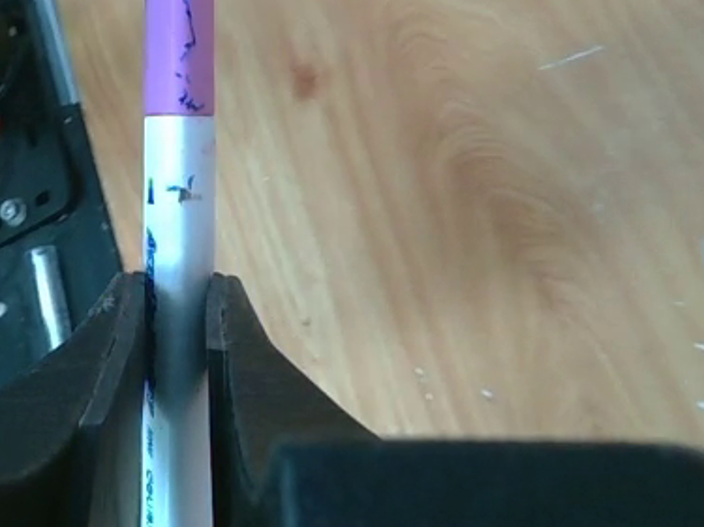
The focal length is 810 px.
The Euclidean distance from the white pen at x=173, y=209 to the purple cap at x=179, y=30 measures 3.0 centimeters.
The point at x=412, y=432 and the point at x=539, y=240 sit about 8.5 centimeters from each other.
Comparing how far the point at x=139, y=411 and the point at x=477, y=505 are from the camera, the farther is the point at x=139, y=411.
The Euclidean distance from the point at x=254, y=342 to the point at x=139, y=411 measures 2.5 centimeters.
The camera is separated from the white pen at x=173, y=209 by 13.4 centimeters.
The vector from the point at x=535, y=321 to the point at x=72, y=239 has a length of 21.8 centimeters.
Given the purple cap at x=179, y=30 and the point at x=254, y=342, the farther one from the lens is the purple cap at x=179, y=30.
